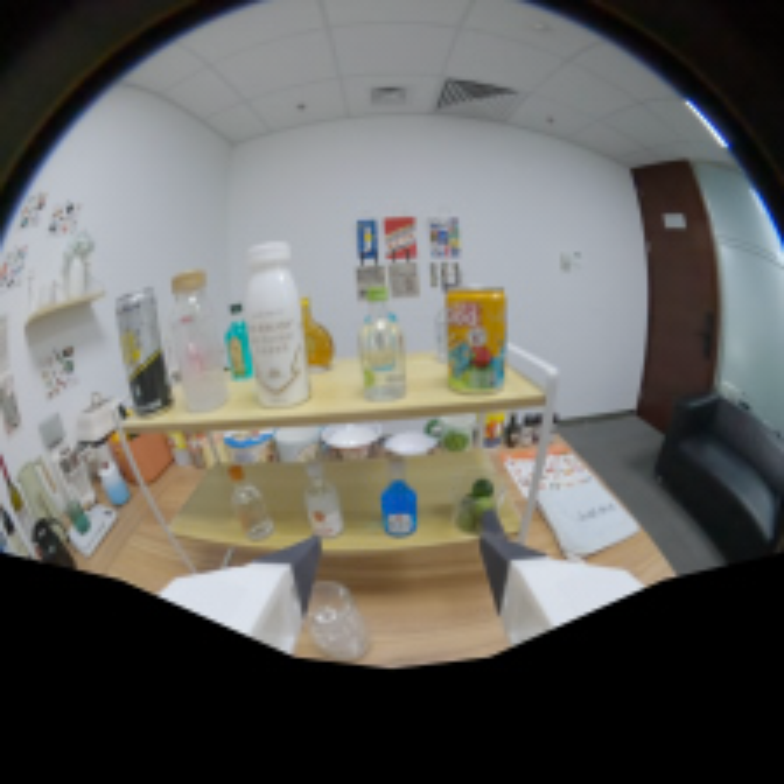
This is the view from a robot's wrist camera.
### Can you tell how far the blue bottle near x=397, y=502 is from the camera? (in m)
0.311 m

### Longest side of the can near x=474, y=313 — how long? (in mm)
87 mm

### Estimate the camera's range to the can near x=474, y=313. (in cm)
23.8 cm

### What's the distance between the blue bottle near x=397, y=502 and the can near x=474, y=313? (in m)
0.204 m

